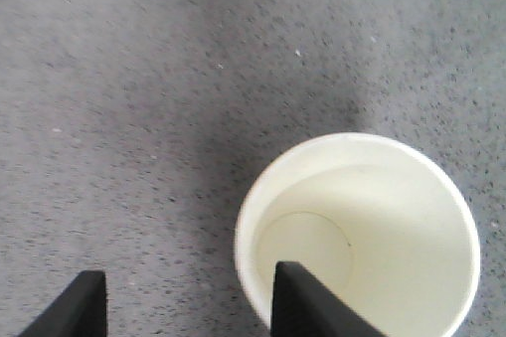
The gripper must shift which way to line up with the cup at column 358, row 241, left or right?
right
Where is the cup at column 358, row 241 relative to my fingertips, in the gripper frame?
9.6 cm to the right, 6.3 cm down, 13.7 cm forward
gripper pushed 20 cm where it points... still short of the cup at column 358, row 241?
no
